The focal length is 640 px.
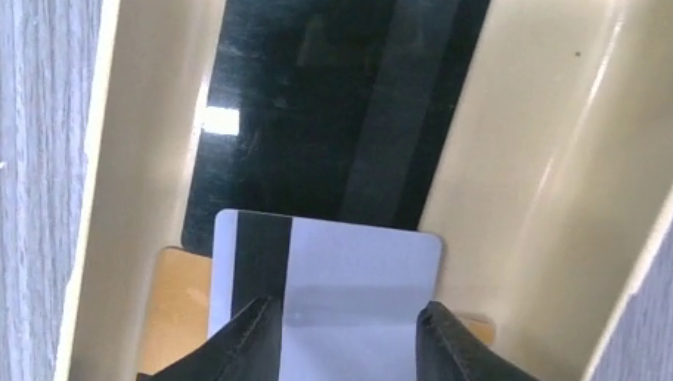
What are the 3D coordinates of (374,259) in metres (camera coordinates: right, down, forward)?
(0.009, 0.017, 0.154)

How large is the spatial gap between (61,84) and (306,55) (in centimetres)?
6.6

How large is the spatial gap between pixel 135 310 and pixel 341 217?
0.06 m

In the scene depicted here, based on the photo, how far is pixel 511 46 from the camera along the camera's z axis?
0.462ft

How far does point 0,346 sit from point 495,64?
145 mm

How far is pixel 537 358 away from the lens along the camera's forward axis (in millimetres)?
143

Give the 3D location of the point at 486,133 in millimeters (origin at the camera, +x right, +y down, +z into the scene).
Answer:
(34, -13, 146)

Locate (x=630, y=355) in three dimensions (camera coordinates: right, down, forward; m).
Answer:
(0.089, 0.049, 0.185)

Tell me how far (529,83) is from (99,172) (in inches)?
3.67

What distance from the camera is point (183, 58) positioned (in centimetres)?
14.4

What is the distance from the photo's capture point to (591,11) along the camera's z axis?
0.450ft

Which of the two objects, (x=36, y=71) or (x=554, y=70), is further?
(x=36, y=71)

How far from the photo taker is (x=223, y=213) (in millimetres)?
154

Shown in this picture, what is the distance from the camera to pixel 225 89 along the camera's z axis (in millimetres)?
148

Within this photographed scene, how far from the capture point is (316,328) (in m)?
0.16

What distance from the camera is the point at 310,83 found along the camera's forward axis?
145mm

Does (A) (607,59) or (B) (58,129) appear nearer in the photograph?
(A) (607,59)

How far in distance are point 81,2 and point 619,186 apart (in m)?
0.13

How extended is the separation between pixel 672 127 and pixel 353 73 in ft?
0.21

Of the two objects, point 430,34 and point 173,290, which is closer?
point 430,34

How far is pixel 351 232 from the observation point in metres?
0.15
